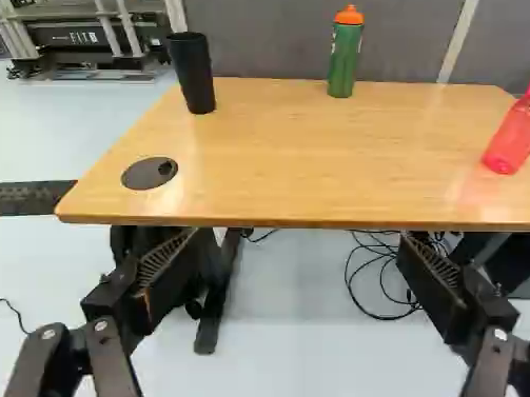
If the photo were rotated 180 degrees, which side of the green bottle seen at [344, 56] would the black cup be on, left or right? right
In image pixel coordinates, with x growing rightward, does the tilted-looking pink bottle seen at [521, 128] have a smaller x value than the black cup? no
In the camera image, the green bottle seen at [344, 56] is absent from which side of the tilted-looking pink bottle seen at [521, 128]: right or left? right
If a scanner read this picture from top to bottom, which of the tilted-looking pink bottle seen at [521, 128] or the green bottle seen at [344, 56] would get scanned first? the green bottle
